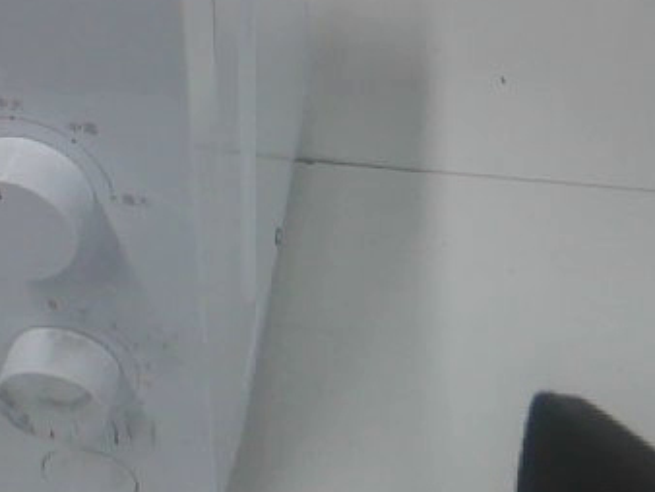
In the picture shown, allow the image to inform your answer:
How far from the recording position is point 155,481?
34.8 cm

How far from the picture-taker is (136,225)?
0.865ft

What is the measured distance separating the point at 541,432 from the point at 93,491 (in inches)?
10.78

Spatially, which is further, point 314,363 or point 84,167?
point 314,363

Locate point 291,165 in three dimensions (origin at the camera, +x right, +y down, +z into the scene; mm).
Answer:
(-19, -43, 514)

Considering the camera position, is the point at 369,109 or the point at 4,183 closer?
the point at 4,183

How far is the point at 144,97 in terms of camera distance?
0.775 feet

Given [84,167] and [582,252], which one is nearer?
[84,167]

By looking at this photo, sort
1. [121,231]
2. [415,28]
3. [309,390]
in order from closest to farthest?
[121,231], [309,390], [415,28]

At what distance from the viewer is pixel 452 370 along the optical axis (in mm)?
460

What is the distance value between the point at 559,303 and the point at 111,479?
0.811 feet

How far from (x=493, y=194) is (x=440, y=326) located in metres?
0.11

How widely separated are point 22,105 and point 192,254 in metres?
0.06

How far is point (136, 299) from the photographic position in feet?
0.93

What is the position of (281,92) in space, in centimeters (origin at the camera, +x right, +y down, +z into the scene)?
(-2.1, -7.0, 43.7)

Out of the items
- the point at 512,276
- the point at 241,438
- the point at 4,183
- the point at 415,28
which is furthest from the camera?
the point at 415,28

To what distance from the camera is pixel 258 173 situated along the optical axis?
0.38 m

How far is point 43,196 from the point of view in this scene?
0.783 ft

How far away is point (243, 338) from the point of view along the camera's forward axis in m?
0.38

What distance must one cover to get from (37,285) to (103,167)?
0.05m

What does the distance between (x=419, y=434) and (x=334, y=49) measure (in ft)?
1.02

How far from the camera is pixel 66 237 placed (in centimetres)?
24.6

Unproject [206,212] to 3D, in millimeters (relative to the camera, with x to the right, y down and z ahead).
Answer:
(-34, -10, 273)
